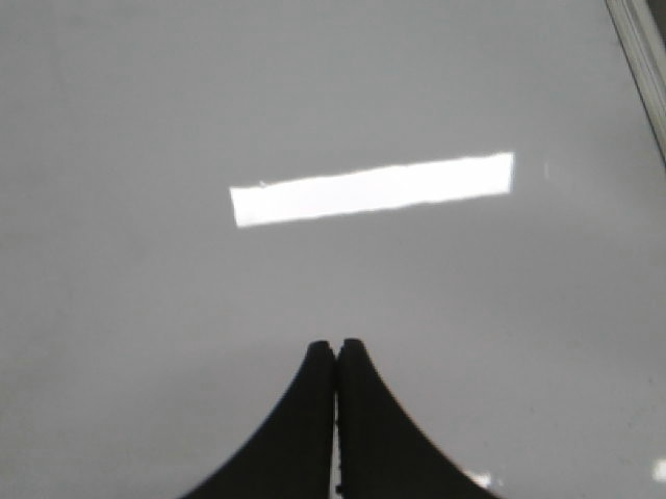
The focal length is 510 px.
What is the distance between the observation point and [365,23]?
302mm

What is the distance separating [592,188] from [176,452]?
23.0cm

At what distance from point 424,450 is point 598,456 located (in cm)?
17.2

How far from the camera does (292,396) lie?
0.088 metres

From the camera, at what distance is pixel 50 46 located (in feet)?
1.000

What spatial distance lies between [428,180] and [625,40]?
158 millimetres

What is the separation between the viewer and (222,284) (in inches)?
9.53

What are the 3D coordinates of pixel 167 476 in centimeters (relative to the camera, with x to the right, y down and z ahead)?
(-7.0, 9.8, 21.1)

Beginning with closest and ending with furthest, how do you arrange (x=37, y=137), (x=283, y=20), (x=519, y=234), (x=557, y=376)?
(x=557, y=376), (x=519, y=234), (x=37, y=137), (x=283, y=20)

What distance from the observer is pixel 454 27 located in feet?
0.979

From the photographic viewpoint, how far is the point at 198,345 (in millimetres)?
231

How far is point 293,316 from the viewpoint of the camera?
0.234 m

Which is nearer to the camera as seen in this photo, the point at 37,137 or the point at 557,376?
the point at 557,376

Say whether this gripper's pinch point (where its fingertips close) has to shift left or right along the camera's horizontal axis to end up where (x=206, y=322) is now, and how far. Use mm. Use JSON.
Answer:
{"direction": "left", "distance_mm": 61}

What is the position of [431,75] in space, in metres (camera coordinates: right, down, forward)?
(0.052, -0.091, 0.285)

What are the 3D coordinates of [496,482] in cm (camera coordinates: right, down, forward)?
(6.3, 9.6, 20.3)

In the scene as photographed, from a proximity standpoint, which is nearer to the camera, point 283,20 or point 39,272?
point 39,272

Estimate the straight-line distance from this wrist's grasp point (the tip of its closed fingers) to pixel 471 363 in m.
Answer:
0.122

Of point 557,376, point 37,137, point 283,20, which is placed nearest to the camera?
point 557,376

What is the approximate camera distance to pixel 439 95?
27.9 centimetres

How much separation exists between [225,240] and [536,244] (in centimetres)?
15.0

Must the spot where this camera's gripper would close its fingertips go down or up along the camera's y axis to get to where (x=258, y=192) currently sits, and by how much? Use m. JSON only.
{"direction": "up", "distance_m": 0.055}

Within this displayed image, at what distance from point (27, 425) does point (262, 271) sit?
0.119 meters

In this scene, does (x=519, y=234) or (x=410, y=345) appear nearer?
(x=410, y=345)

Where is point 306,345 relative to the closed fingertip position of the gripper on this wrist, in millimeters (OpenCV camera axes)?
(-15, 16, 112)

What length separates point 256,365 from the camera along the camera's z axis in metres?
0.226

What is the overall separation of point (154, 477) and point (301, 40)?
23.8 cm
